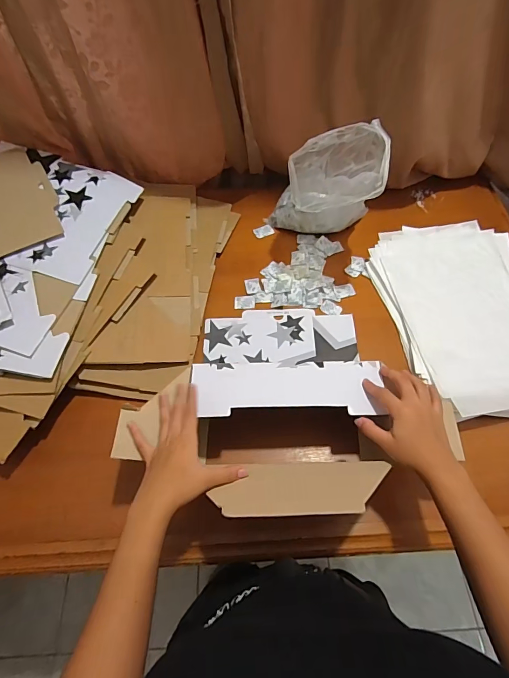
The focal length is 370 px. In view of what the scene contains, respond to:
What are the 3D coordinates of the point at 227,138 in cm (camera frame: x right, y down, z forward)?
(-5.6, -42.3, 78.5)

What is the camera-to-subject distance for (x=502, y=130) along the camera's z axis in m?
0.76

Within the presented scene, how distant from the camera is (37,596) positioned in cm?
118.4

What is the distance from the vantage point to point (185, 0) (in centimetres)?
57.6

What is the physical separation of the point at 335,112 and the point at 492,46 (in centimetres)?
27.8

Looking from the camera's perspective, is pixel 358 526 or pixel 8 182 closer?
pixel 358 526

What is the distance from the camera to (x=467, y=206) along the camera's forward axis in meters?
0.86

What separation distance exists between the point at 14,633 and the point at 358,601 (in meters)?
1.28

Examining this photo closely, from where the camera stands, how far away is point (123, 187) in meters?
0.77

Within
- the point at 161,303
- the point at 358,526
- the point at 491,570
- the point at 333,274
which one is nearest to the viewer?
the point at 491,570

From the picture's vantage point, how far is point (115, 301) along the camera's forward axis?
66.6 cm

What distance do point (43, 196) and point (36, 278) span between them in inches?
7.47

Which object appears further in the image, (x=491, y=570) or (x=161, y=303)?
(x=161, y=303)

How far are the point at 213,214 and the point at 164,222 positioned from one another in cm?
11.8

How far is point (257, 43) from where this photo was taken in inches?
24.57

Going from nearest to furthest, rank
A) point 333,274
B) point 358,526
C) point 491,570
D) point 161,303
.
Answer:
point 491,570, point 358,526, point 161,303, point 333,274

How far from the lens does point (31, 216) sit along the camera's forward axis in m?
0.70

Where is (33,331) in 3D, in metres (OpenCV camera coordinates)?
(-0.354, -0.012, 0.597)

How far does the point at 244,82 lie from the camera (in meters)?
0.68

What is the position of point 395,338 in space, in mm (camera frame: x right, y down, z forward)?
(259, -1, 683)

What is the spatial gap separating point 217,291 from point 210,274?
0.04m

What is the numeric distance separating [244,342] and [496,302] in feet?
1.56

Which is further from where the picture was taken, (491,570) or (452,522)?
(452,522)
